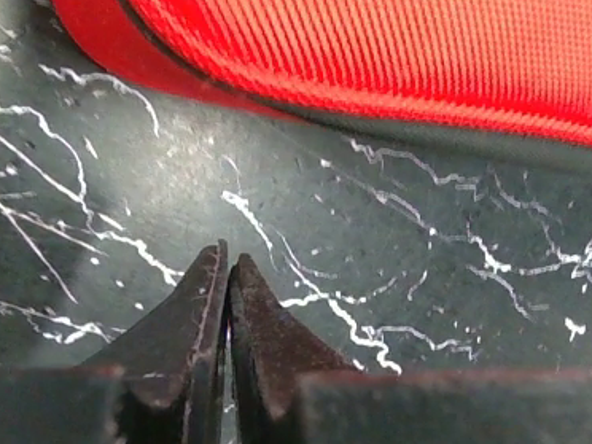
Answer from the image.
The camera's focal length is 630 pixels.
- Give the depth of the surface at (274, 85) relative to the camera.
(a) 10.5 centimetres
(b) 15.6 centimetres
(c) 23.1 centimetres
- (a)
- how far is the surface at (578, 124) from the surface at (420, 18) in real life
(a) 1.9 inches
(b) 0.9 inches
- (a)
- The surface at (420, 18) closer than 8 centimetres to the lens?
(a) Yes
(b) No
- (b)
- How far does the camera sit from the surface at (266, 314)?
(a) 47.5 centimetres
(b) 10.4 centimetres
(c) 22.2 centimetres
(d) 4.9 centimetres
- (b)
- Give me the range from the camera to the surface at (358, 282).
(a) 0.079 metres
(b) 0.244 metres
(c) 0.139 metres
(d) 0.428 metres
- (b)
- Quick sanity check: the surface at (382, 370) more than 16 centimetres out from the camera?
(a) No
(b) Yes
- (a)
